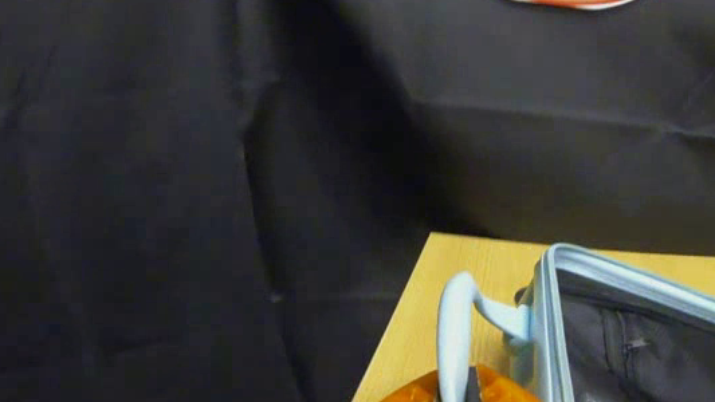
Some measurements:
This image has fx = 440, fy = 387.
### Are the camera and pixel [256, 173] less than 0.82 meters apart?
yes

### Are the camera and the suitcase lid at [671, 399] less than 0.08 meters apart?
no

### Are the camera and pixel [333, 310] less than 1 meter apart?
yes

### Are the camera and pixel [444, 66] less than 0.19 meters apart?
no

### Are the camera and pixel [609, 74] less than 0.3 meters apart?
no

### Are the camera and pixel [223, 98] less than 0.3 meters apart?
no

